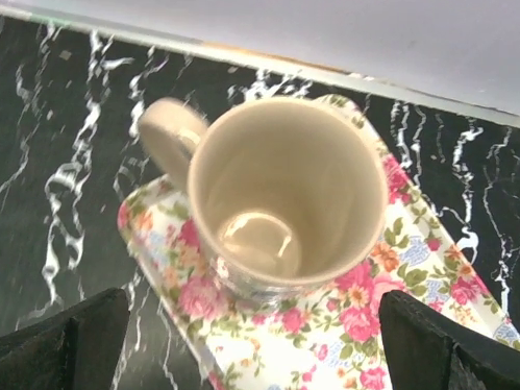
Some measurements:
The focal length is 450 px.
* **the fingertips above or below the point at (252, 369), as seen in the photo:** above
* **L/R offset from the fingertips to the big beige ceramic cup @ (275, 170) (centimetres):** right by 1.0
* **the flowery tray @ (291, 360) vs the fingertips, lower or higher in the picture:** lower
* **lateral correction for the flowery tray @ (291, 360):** right
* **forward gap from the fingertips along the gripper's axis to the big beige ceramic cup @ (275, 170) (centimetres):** 13.3
